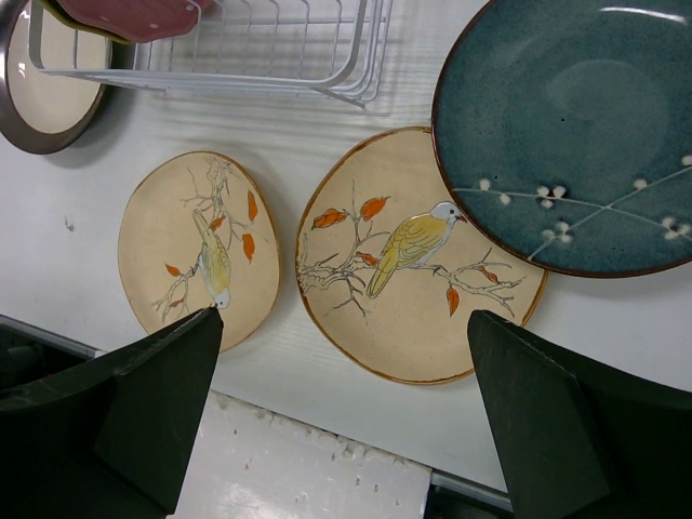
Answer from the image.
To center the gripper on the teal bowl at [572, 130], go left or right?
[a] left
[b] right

[b] right

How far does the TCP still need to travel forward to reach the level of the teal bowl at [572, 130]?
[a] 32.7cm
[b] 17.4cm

[b] 17.4cm

